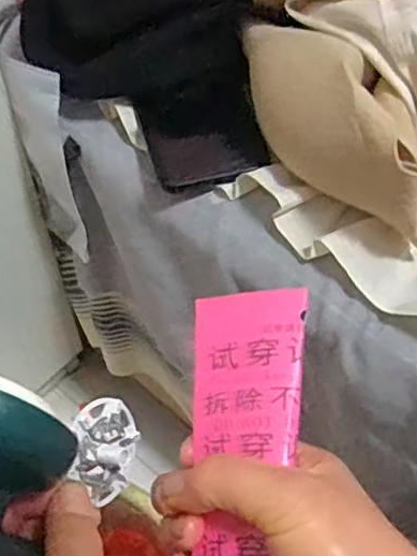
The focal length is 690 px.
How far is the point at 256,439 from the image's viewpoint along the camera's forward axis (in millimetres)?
269

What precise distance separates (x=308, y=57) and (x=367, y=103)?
54mm

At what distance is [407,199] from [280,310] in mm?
136

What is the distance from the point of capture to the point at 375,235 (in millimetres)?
434

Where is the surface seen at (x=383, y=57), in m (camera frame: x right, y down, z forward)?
(0.102, -0.126, 0.410)

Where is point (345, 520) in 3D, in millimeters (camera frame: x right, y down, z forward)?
(49, 86, 237)

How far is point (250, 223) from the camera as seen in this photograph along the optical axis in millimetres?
462

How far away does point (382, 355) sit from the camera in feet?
1.388

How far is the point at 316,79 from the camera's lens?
0.411m

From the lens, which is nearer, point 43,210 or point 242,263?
point 242,263

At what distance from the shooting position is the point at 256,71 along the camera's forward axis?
1.497 ft

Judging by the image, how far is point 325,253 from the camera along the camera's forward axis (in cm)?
43.1

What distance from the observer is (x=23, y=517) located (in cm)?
25.7

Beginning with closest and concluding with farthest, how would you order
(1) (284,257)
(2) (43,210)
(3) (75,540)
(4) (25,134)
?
1. (3) (75,540)
2. (1) (284,257)
3. (4) (25,134)
4. (2) (43,210)

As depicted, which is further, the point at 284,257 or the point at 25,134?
the point at 25,134

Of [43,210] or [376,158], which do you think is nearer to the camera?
[376,158]

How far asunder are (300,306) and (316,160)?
160 mm

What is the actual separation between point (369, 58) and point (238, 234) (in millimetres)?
134

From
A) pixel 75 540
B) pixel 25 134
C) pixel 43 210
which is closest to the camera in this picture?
pixel 75 540

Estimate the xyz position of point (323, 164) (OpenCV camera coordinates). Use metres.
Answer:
(0.069, -0.067, 0.421)

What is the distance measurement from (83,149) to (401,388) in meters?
0.282

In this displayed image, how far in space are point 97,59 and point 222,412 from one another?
31.3 cm

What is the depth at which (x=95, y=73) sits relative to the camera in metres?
0.504
